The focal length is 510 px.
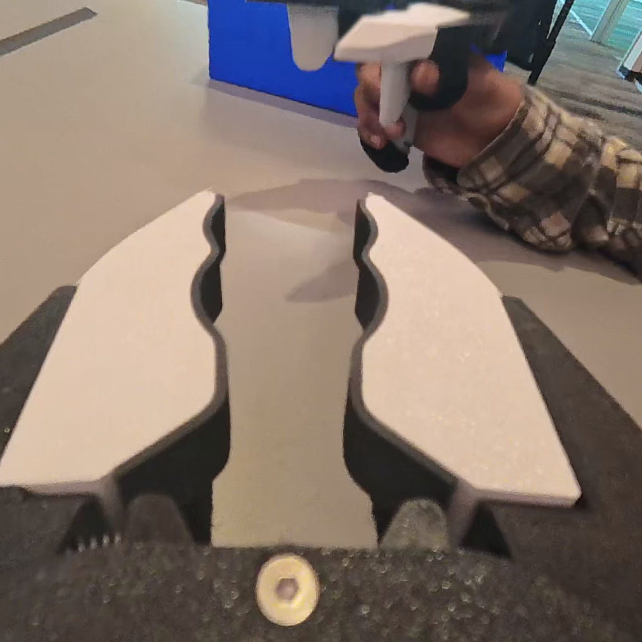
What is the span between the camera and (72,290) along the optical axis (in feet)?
0.295

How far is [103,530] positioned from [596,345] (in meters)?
0.330

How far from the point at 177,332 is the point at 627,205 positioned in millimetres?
381

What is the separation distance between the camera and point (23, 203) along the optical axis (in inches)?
11.94

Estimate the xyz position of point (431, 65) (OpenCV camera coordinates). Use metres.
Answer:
(0.058, -0.138, 0.257)

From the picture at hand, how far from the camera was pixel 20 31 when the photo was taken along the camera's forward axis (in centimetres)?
47.5

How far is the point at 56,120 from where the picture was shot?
376 millimetres

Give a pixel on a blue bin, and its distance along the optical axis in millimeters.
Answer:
(257, 58), 466 millimeters

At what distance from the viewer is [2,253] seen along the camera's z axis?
0.273 meters

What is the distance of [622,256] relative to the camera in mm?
397

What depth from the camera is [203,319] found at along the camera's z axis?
0.285 ft

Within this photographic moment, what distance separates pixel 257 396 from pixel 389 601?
0.659 feet

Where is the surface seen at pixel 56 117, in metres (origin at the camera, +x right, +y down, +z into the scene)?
(-0.215, -0.166, 0.378)

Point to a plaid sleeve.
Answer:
[640,209]

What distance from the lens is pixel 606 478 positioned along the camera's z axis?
0.231ft
